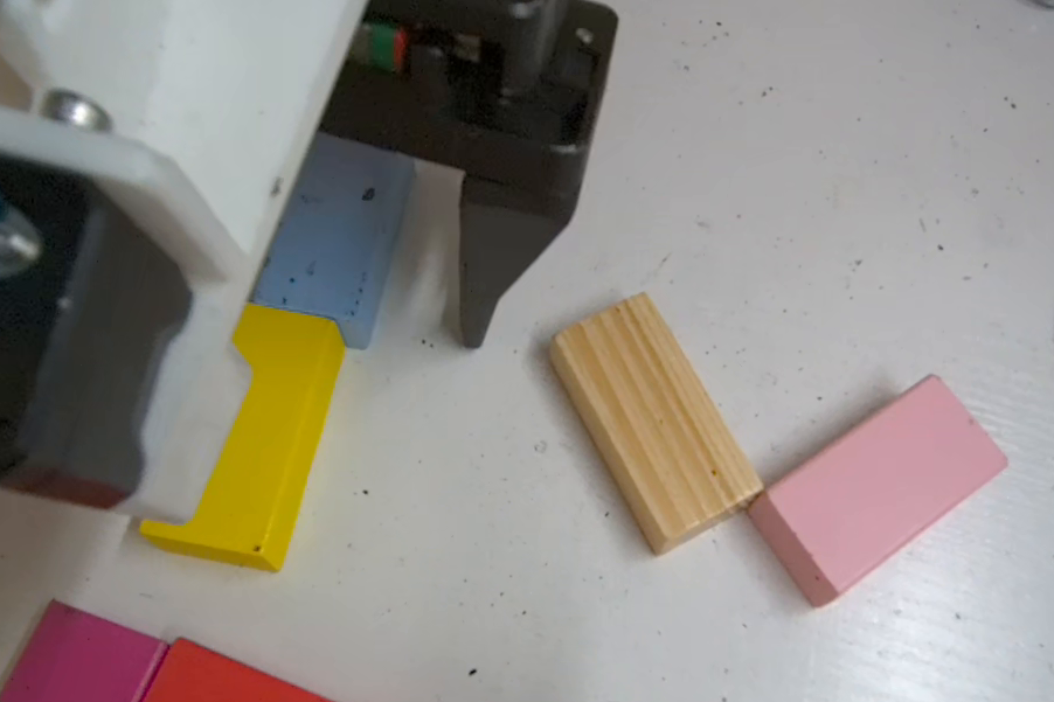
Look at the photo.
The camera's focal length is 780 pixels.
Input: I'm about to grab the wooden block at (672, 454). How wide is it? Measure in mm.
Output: 31 mm.
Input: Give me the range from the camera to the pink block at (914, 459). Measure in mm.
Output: 195 mm.
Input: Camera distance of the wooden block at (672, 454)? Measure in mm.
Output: 193 mm.
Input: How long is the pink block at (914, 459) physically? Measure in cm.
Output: 6.0 cm.
